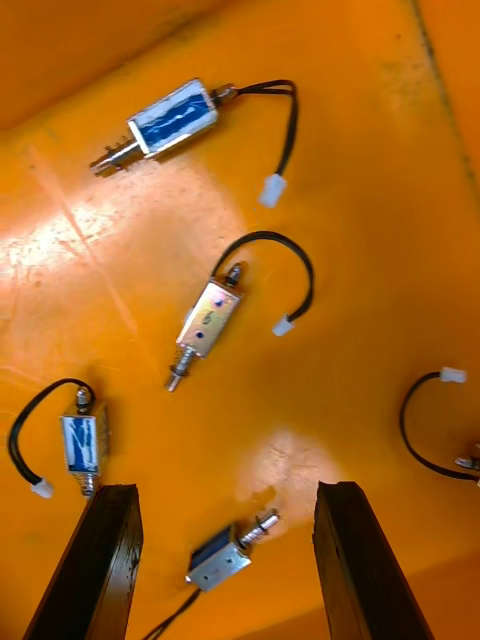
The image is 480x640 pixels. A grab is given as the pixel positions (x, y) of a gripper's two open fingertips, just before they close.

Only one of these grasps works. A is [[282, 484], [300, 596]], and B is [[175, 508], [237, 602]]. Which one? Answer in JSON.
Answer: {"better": "B", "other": "slips"}

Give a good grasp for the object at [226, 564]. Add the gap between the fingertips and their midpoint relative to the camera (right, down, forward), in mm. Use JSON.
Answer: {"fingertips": [[215, 512], [255, 569]], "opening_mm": 39, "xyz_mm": [3, 113, 190]}

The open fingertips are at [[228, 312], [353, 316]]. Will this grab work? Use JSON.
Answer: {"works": false, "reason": "blocked"}

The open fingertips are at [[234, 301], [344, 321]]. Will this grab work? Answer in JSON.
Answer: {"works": false, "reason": "blocked"}

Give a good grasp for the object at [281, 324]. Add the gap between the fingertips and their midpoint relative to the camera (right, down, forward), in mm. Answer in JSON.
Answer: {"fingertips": [[269, 282], [319, 326]], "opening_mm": 28, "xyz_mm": [27, -2, 163]}

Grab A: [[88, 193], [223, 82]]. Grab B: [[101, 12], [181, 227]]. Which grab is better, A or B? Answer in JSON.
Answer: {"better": "A", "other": "blocked"}

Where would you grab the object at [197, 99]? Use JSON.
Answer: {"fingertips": [[126, 93], [178, 186]]}

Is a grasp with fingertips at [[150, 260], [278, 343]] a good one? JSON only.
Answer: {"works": false, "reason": "blocked"}

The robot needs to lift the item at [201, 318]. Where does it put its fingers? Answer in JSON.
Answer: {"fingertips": [[166, 276], [249, 349]]}

